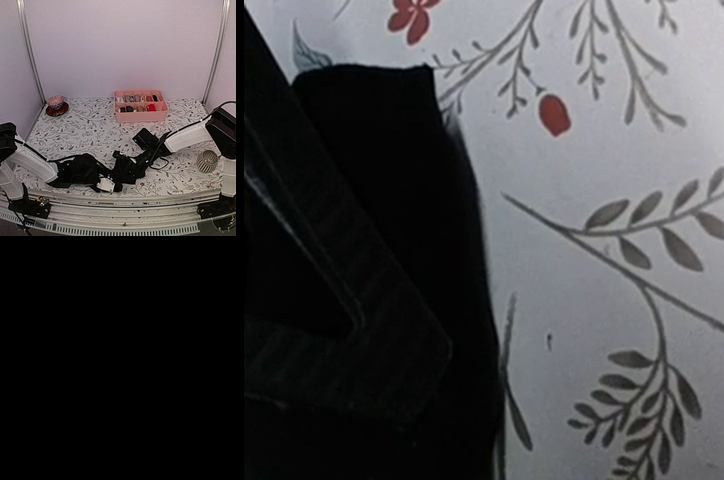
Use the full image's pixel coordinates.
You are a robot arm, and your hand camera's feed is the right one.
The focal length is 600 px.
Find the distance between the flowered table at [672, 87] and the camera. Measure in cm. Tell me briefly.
Roughly 9.4 cm.
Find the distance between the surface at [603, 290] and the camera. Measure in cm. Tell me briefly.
Roughly 9.7 cm.
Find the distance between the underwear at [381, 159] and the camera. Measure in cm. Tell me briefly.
Roughly 10.2 cm.
